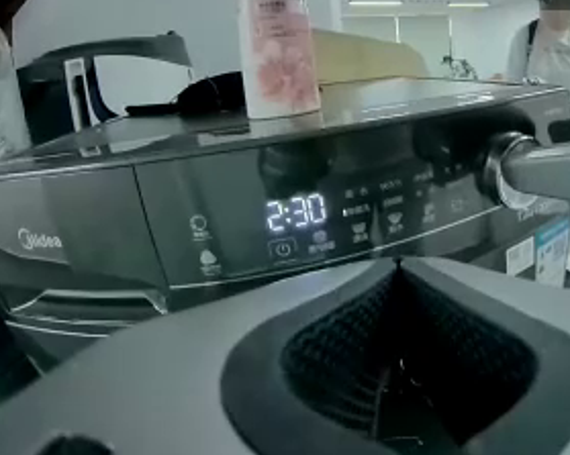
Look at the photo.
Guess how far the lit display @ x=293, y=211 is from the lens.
21.6 centimeters from the camera.

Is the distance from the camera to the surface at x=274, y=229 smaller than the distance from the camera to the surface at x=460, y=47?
Yep.

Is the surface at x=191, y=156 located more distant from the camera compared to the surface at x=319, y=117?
Nope.

